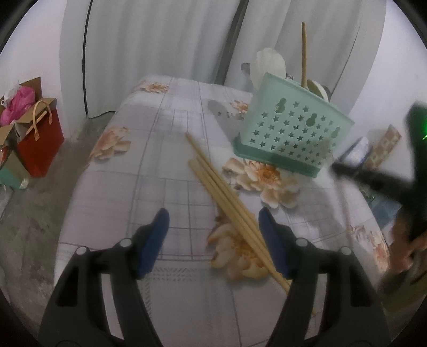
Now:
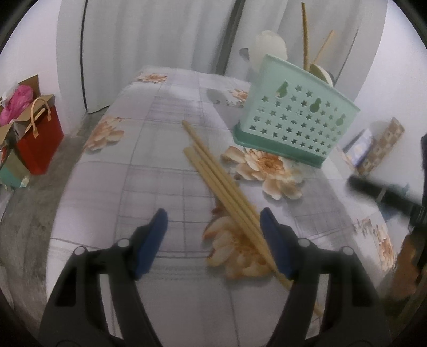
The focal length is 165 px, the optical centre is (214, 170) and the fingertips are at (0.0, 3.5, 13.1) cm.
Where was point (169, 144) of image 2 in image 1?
[174, 155]
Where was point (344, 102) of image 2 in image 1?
[339, 116]
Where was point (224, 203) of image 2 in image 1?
[225, 211]
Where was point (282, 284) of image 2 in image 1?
[279, 285]
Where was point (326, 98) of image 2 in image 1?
[322, 113]
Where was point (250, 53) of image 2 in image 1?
[251, 69]
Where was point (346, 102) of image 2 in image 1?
[340, 116]
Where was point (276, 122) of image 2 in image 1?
[274, 136]
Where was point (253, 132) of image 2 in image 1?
[252, 145]
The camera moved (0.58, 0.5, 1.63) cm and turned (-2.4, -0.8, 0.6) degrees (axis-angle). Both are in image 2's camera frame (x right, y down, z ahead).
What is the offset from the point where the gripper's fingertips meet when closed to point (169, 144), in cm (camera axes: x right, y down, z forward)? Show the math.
Same point in image 1: (174, 155)
Lens distortion: small
With the camera's turn undone = (174, 155) rotated by (2.4, 0.8, -0.6) degrees = (176, 148)
Disparity in x = 176 - 169 = 7 px, too small to triangulate
Depth by eye ≈ 21.4 cm
Right of the camera ≈ -6.0 cm
Down from the camera ≈ -3.6 cm
From the fingertips = (right, down, depth) - fingertips = (-6.0, -3.6, 21.4) - (0.0, 3.5, 13.1) = (-6.0, -7.1, 8.3) cm
If I closed now, would that point be between the fingertips? no
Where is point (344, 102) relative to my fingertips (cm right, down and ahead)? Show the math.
Same point in image 1: (339, 116)
Lens distortion: too large to triangulate
Depth by eye ≈ 17.2 cm
Right of the camera ≈ 19.4 cm
Down from the camera ≈ -10.2 cm
From the fingertips = (right, down, depth) - fingertips = (19.4, -10.2, 17.2) - (0.0, 3.5, 13.1) = (19.4, -13.7, 4.1) cm
If I closed now, would that point be between the fingertips? no
